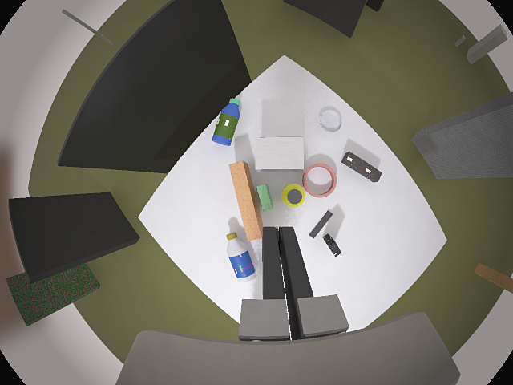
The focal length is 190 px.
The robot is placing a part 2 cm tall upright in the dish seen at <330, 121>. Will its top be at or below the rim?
no
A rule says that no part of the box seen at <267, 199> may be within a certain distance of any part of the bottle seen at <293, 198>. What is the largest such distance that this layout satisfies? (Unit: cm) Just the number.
3
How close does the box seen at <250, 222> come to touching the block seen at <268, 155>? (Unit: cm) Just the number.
3
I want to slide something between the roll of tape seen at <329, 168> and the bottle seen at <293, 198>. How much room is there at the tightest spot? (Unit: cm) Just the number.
1
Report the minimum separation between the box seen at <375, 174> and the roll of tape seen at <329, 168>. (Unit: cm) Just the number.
4
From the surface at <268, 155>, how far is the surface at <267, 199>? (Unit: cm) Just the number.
11
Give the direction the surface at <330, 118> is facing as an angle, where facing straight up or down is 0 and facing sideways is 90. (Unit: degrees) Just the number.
1
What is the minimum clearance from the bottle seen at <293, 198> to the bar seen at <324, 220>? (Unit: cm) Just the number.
8
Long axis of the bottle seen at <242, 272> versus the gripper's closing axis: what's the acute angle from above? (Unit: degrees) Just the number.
71
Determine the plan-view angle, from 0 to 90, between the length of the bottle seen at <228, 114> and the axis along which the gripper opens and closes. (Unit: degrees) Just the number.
73
